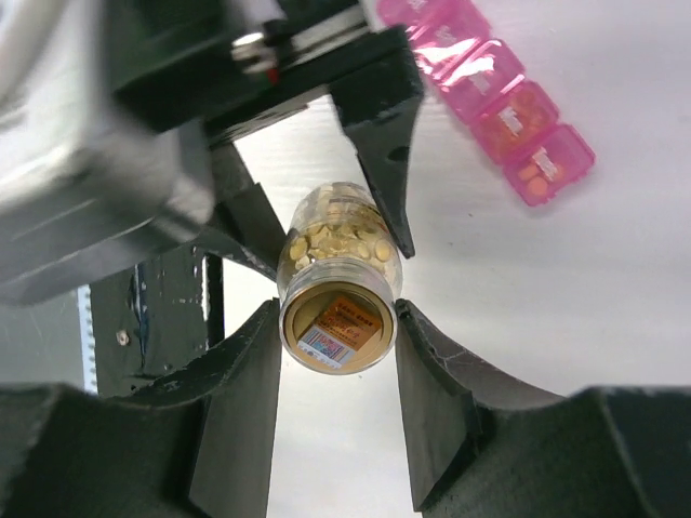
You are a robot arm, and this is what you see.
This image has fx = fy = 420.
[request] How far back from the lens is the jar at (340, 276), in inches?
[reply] 5.2 in.
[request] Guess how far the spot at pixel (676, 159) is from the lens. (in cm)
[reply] 21.7 cm.
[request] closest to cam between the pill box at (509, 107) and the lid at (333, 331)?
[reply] The lid.
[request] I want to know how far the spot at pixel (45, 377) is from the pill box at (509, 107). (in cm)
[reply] 43.1 cm.
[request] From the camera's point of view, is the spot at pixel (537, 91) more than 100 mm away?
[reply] Yes.
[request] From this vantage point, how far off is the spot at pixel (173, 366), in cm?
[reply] 33.0 cm.
